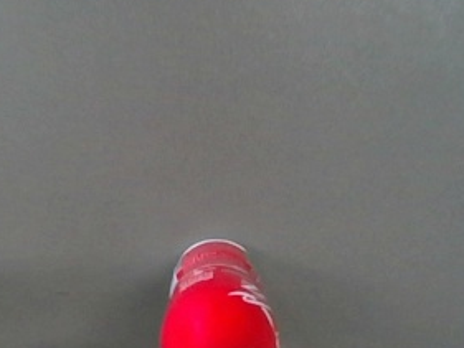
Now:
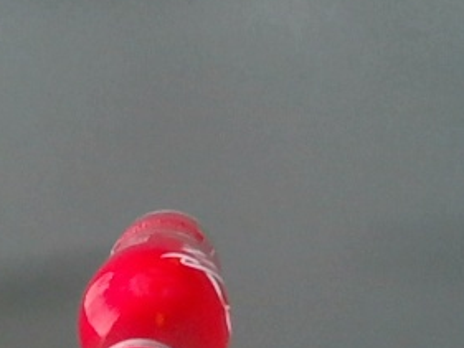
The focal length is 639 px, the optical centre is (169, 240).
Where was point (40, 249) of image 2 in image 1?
[23, 342]
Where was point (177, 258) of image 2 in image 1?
moved
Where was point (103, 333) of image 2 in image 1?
moved
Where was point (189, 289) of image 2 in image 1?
moved
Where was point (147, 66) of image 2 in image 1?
[202, 67]
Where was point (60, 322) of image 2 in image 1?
out of view
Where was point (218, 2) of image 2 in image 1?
out of view
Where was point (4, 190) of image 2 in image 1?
out of view
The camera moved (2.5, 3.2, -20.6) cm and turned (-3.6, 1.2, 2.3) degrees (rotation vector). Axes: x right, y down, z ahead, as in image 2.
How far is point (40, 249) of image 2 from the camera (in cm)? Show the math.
In image 1: (23, 342)
Lens distortion: small
Corrected for the turn = (23, 342) rotated by (3.6, -1.2, -2.3) degrees = (14, 308)
Parallax in y = 308 - 249 = 59 px
Pixels from centre = 308 - 240 = 68 px
Depth = (focal length × move down - pixels from centre × move ahead) / parallax = (639 × 3.2 - 68 × (-20.6)) / 59 = (2044.8 - (-1400.8)) / 59 = 3445.6 / 59 = 58.4 cm
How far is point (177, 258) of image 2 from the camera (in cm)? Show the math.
In image 1: it moved, so can't triangulate
Depth by eye ≈ 19.2 cm
